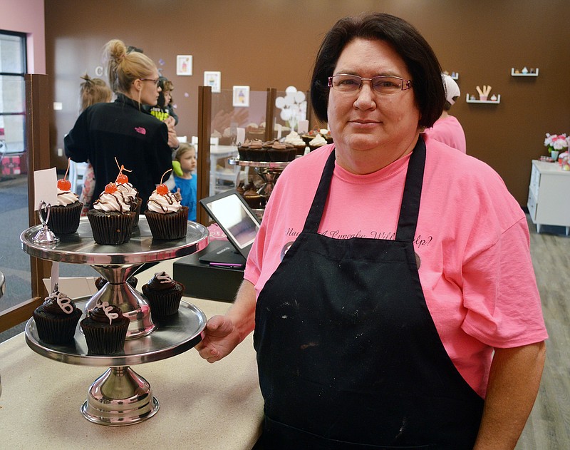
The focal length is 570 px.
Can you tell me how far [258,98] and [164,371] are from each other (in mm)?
3704

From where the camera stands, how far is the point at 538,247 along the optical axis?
655 centimetres

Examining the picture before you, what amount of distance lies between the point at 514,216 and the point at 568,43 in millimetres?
8356

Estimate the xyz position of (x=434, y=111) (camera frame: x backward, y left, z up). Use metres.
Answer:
(-1.40, -0.37, 0.28)

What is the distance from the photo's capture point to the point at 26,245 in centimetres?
117

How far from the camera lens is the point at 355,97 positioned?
4.35 ft

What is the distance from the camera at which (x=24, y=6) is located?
415 inches

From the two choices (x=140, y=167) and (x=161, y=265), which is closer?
(x=161, y=265)

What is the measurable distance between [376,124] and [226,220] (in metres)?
0.94

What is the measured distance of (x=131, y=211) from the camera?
1.34 m

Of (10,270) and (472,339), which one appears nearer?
(472,339)

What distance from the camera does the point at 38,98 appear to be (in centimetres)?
167

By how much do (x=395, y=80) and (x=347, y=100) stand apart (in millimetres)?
118

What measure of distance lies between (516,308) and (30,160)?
138 centimetres

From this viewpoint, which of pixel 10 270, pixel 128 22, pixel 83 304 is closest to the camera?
pixel 83 304

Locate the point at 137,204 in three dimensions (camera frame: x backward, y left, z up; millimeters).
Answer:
(-1396, 361, 50)

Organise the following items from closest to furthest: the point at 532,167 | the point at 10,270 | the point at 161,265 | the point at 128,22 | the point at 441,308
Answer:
the point at 441,308, the point at 10,270, the point at 161,265, the point at 532,167, the point at 128,22

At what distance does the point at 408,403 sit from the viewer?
3.91 ft

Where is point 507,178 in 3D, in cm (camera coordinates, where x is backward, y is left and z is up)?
(-883, -344, 71)

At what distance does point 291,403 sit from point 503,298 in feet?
1.66

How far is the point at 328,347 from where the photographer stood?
122 centimetres

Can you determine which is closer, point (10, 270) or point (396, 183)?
point (396, 183)

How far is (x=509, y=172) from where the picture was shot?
878 cm
